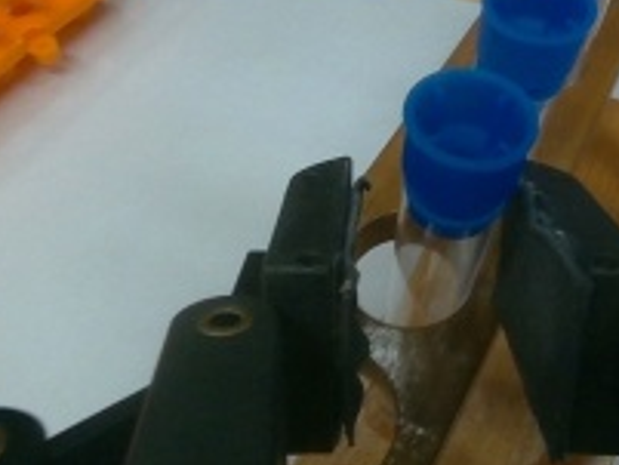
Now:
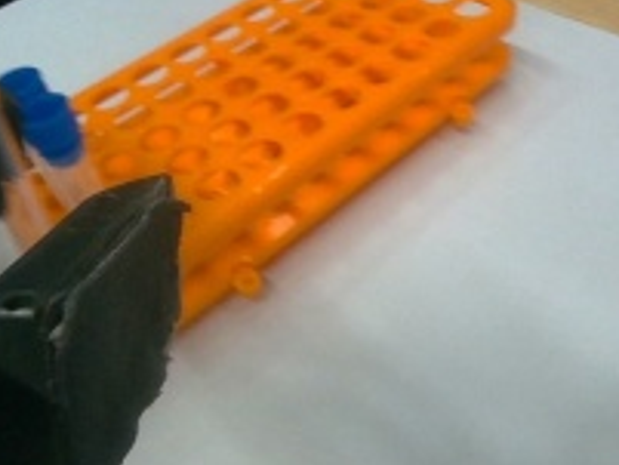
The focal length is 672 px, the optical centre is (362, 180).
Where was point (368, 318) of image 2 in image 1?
out of view
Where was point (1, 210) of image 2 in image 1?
out of view
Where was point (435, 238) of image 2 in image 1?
[3, 206]
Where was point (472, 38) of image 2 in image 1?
out of view
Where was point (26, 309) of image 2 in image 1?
on the gripper
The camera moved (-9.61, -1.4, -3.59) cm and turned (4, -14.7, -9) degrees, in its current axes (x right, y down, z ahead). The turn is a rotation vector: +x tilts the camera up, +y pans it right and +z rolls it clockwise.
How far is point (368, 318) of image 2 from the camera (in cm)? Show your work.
Match in image 1: out of view, so can't triangulate
Depth by eye ≈ 27.0 cm
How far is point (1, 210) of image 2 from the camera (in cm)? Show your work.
Match in image 1: out of view, so can't triangulate
Depth by eye ≈ 15.3 cm
